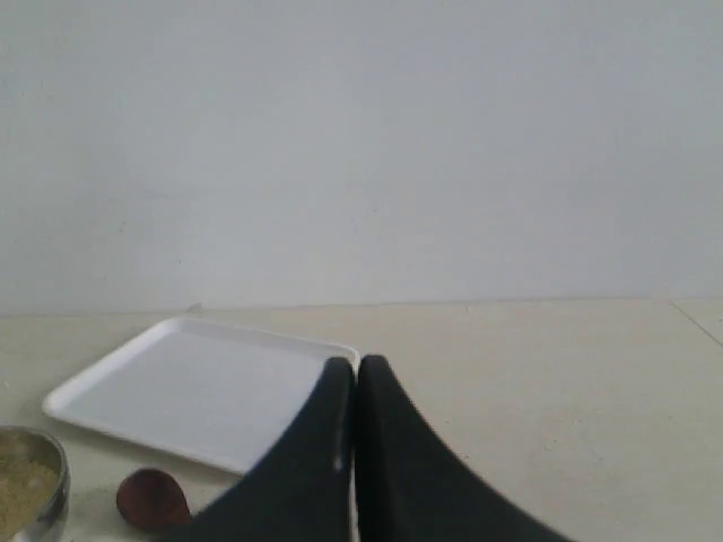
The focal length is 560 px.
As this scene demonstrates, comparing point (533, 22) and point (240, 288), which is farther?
point (240, 288)

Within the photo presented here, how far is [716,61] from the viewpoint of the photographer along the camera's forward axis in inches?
23.76

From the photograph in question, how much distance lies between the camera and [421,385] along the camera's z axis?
542mm

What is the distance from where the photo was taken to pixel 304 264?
69.5cm

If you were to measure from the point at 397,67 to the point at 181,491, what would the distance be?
17.94 inches

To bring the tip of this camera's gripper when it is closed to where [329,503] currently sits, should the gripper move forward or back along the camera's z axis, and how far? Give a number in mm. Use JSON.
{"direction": "back", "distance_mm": 53}

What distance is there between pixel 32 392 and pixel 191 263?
0.717 ft

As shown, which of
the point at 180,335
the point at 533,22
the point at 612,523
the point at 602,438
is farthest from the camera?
the point at 180,335

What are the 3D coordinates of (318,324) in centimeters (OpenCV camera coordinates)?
(-4.9, 9.2, 66.7)

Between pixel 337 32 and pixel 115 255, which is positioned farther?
pixel 115 255

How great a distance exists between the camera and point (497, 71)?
1.991 ft

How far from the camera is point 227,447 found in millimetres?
466

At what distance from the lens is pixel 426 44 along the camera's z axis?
0.596 meters

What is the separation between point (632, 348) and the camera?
59.8 centimetres

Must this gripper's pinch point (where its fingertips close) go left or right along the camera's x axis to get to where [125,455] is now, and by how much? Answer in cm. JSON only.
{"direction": "left", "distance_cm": 19.1}

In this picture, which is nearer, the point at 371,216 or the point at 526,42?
the point at 526,42

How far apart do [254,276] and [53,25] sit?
346mm

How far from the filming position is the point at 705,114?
624 mm

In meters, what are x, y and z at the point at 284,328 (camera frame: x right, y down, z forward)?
(-0.089, 0.095, 0.660)

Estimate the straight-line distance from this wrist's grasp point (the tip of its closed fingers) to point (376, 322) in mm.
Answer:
550

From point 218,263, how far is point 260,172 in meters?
0.131

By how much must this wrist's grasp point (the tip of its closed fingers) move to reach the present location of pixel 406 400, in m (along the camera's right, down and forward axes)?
(0.009, -0.005, -0.023)

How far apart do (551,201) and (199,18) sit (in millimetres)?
444

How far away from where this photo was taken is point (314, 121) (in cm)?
62.9

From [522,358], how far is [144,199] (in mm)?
466

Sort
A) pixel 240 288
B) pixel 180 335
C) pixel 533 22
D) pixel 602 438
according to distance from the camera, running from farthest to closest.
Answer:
pixel 240 288 > pixel 180 335 > pixel 533 22 > pixel 602 438

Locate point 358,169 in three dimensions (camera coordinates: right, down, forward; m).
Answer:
(-0.001, -0.092, 0.651)
